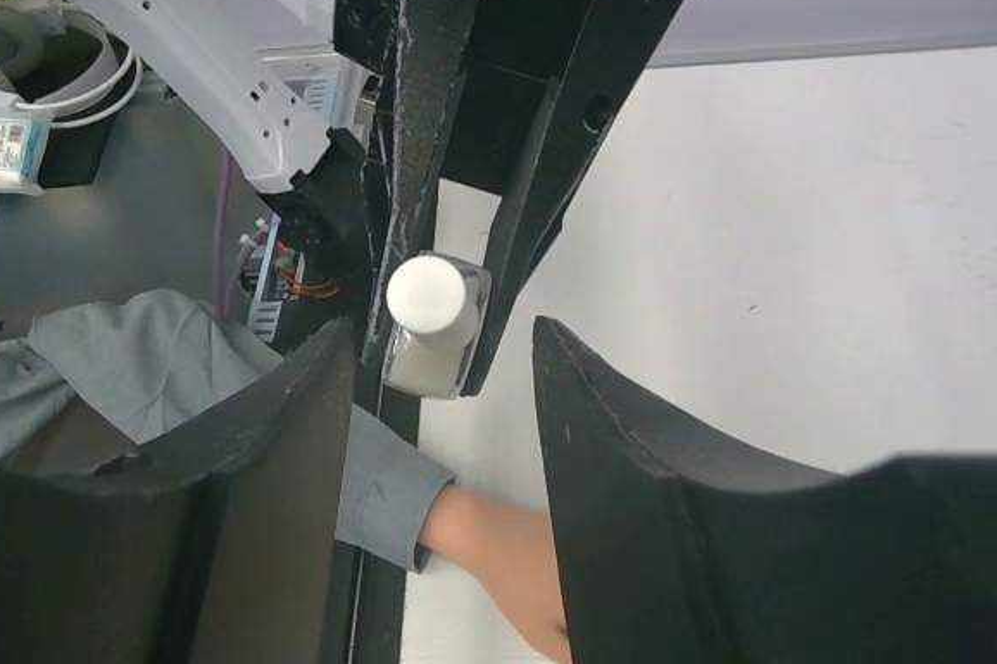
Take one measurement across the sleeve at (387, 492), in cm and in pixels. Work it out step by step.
Actual size: about 7.8 cm
Opposite edges: (368, 551), (404, 441)
Size in the image = sqrt((404 - 368)^2 + (551 - 441)^2) = 116 px
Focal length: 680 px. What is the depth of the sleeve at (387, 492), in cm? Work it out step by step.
Depth = focal length * actual size / size in the image = 680 * 7.8 / 116 = 45.7 cm
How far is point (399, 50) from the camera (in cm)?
17.1
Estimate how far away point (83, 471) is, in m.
0.548
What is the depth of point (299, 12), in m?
0.317
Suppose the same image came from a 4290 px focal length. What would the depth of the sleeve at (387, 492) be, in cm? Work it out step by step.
Depth = focal length * actual size / size in the image = 4290 * 7.8 / 116 = 288.5 cm
